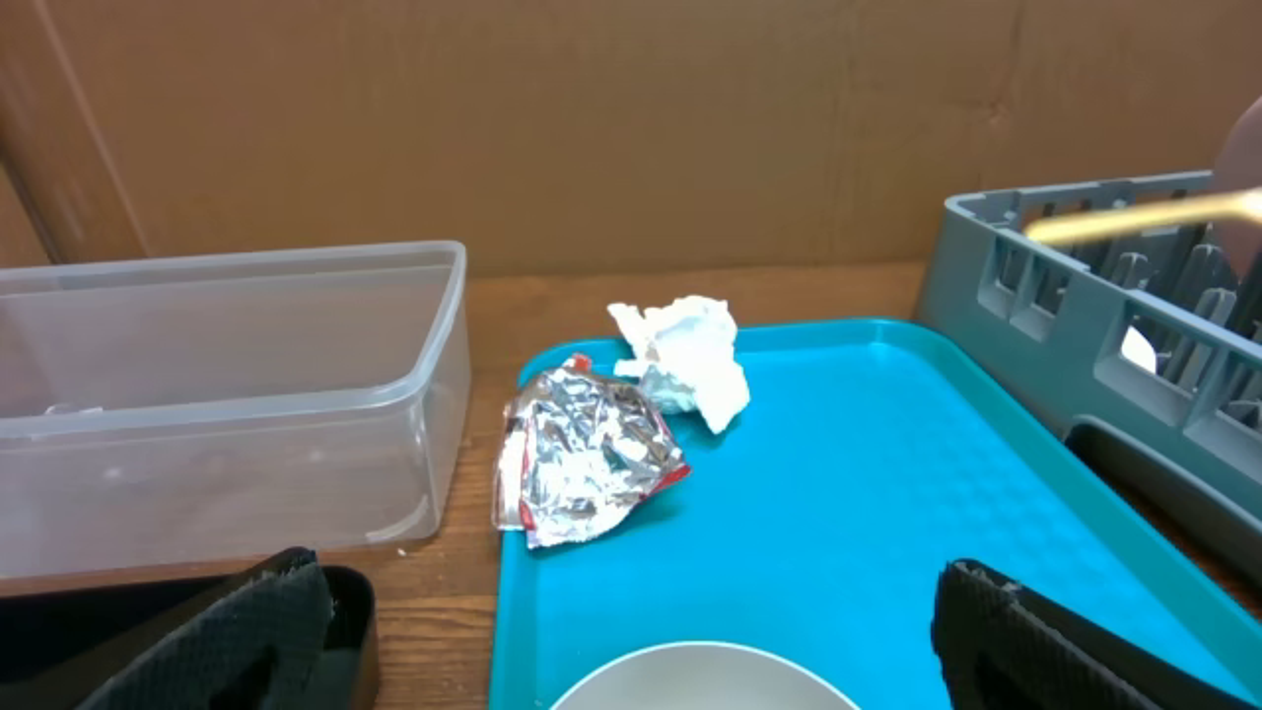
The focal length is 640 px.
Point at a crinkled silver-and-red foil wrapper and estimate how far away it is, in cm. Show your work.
Pixel: (588, 454)
Endpoints: (495, 509), (647, 400)
Apparent span = √((647 − 495)² + (509 − 400)²) = 187 px
Real span ≈ 9.4 cm
Distance from the camera = focal length × real span ÷ apparent span = 640 × 9.4 ÷ 187 = 32.2 cm
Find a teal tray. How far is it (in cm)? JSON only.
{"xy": [882, 472], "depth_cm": 35.8}
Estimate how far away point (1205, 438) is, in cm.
29.3
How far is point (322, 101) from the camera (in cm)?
54.7
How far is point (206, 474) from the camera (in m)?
0.280
